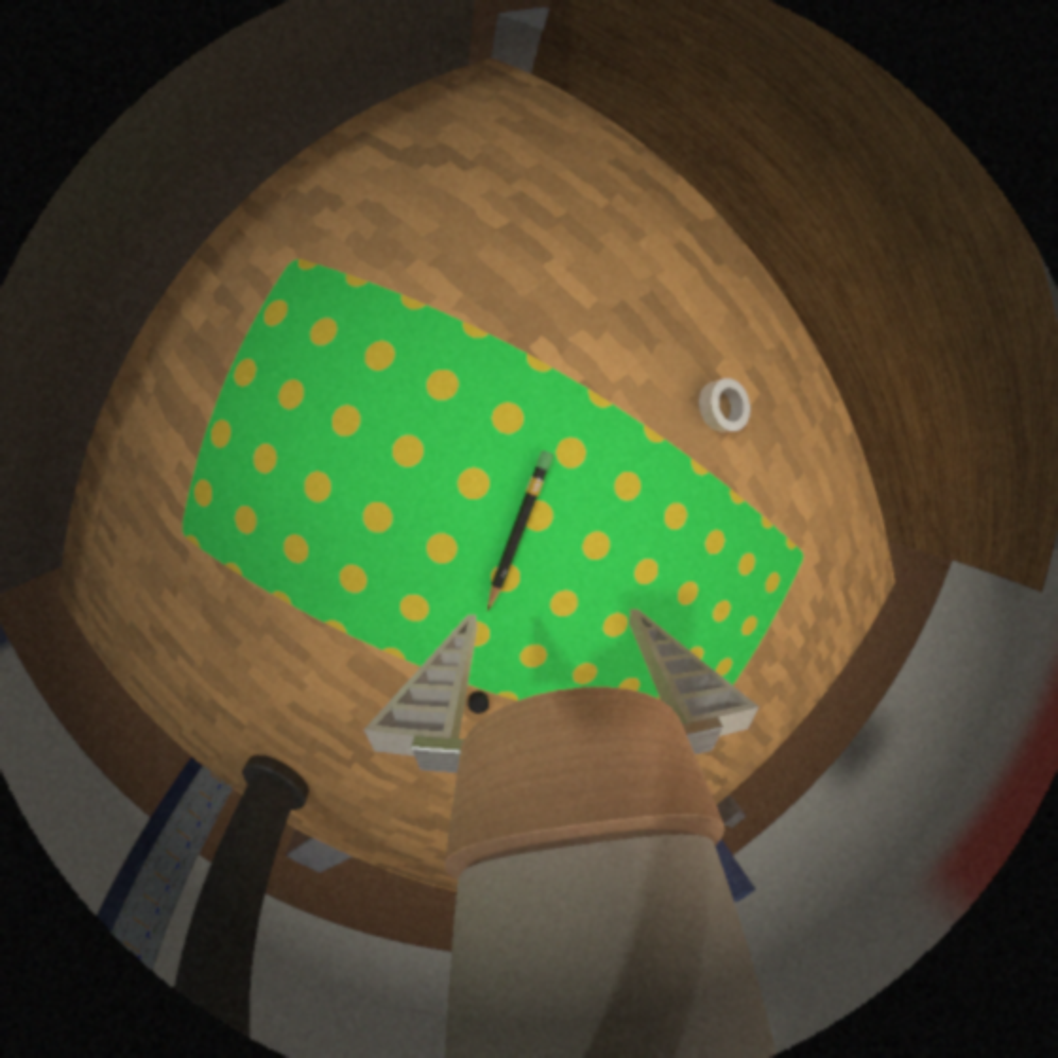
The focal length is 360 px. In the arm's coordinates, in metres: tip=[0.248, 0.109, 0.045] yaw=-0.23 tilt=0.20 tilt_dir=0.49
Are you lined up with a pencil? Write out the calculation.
Pencil: at (520, 524)
Spot straight below the gripper: (522, 561)
Gap right in the picture: about -0.002 m
Gap up in the picture: about 0.033 m
Picture right, in the arm's axes = (cos(yaw), sin(yaw)) = (cos(-0.23), sin(-0.23)) = (0.974, -0.228)
Picture up, in the arm's axes = (-sin(yaw), cos(yaw)) = (0.228, 0.974)
Move = gap right * picture right + gap up * picture up = -0.002 * (0.974, -0.228) + 0.033 * (0.228, 0.974) = (0.006, 0.033) m
Target = tip + move = (0.248, 0.109) + (0.006, 0.033) = (0.254, 0.142) m
Length of the move = sqrt(0.006^2 + 0.033^2) = 0.034 m
Lined up (within 0.02 m)? 0.034 >= 0.02, so no
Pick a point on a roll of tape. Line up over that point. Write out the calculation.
Roll of tape: at (735, 401)
Spot straight below the gripper: (522, 561)
Gap right in the picture: about 0.206 m
Gap up in the picture: about 0.141 m
Picture right, in the arm's axes = (cos(yaw), sin(yaw)) = (cos(-0.23), sin(-0.23)) = (0.974, -0.228)
Picture up, in the arm's axes = (-sin(yaw), cos(yaw)) = (0.228, 0.974)
Move = gap right * picture right + gap up * picture up = 0.206 * (0.974, -0.228) + 0.141 * (0.228, 0.974) = (0.233, 0.090) m
Target = tip + move = (0.248, 0.109) + (0.233, 0.090) = (0.481, 0.199) m
Length of the move = sqrt(0.233^2 + 0.090^2) = 0.250 m
Already lined up (within 0.02 m)? 0.250 >= 0.02, so no
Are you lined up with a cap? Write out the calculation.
Cap: at (478, 701)
Spot straight below the gripper: (522, 561)
Gap right in the picture: about -0.046 m
Gap up in the picture: about -0.129 m
Picture right, in the arm's axes = (cos(yaw), sin(yaw)) = (cos(-0.23), sin(-0.23)) = (0.974, -0.228)
Picture up, in the arm's axes = (-sin(yaw), cos(yaw)) = (0.228, 0.974)
Move = gap right * picture right + gap up * picture up = -0.046 * (0.974, -0.228) + (-0.129) * (0.228, 0.974) = (-0.074, -0.115) m
Target = tip + move = (0.248, 0.109) + (-0.074, -0.115) = (0.174, -0.006) m
Length of the move = sqrt((-0.074)^2 + (-0.115)^2) = 0.137 m
Lined up (within 0.02 m)? 0.137 >= 0.02, so no
